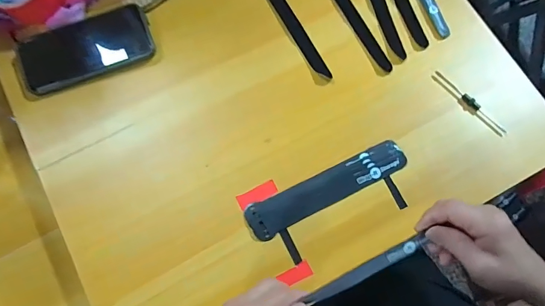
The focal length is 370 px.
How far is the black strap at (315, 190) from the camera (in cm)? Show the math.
Edge pixels: (248, 227), (404, 152)
Real size ≈ 20.5 cm
Apparent size = √((404 − 248)² + (227 − 152)²) = 173 px
Depth = focal length × real size / apparent size = 370 × 20.5 / 173 = 43.8 cm
